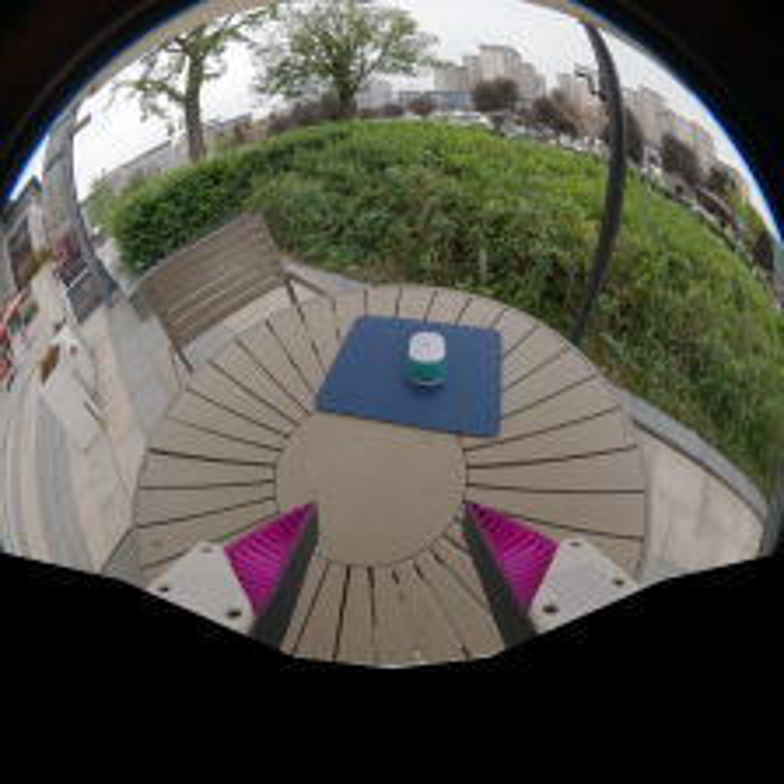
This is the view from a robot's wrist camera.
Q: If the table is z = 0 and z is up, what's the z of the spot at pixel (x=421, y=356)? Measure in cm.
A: Relative to the table, the height of the spot at pixel (x=421, y=356) is 4.1cm.
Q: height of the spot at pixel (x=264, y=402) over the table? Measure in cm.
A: Relative to the table, the height of the spot at pixel (x=264, y=402) is 0.0cm.
